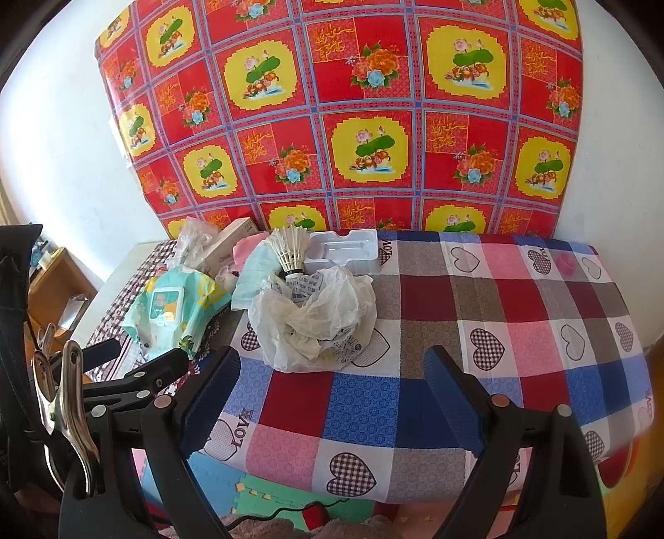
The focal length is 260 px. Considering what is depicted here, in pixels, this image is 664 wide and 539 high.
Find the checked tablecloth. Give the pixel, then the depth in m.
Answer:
[519,307], 0.283 m

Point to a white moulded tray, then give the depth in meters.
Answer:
(347,249), 0.417 meters

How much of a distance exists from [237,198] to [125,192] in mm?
355

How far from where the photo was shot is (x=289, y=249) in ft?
1.17

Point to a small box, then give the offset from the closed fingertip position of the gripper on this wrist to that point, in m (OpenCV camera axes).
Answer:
(228, 245), offset (-0.187, -0.096, 0.301)

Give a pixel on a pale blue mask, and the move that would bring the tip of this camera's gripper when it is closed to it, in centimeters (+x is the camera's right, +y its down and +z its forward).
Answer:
(253, 278), offset (-11.3, -3.7, 22.3)

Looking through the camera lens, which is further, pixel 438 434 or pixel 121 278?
pixel 121 278

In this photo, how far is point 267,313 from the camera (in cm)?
27.0

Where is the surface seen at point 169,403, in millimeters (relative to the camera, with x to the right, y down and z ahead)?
(-56, 43, 67)

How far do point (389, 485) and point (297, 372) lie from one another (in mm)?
155

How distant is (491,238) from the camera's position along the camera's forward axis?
0.38m

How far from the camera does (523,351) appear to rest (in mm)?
240

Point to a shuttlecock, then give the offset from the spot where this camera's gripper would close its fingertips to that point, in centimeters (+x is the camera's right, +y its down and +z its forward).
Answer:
(291, 249), offset (-6.0, -7.8, 22.9)

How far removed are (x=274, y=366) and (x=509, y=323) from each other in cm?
29.4

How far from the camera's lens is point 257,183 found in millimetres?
418

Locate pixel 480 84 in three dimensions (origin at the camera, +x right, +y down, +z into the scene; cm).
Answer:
(20.0, -26.3, 22.5)

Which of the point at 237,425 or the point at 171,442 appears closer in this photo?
the point at 171,442

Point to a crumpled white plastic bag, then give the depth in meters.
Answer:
(318, 319), 0.292 meters

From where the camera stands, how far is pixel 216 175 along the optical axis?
413mm

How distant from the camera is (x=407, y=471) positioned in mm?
184

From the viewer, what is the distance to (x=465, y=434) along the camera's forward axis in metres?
0.07

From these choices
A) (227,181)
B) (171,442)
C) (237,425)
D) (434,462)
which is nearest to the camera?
(171,442)

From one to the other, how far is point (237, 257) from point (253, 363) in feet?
0.59
